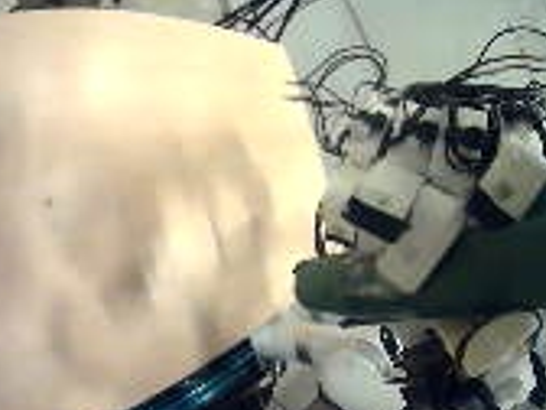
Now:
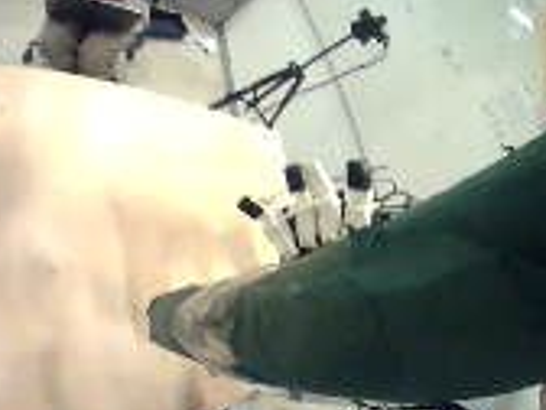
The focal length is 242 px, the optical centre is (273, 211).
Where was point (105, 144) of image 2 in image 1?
[95, 71]
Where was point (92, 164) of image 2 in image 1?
[83, 92]
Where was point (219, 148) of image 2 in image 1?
[221, 62]
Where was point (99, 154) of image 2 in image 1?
[89, 81]
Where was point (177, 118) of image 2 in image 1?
[170, 36]
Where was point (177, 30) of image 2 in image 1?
out of view
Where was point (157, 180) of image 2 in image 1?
[156, 100]
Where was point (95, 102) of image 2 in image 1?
[81, 33]
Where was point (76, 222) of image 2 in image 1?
[72, 153]
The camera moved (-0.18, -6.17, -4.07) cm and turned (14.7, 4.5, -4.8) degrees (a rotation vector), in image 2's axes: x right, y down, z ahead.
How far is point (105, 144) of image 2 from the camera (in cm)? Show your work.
Match in image 1: (95, 71)
Lens distortion: too large to triangulate
Depth: about 42.1 cm
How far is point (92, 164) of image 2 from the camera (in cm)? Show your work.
Match in image 1: (83, 92)
Lens distortion: too large to triangulate
Depth: about 39.4 cm
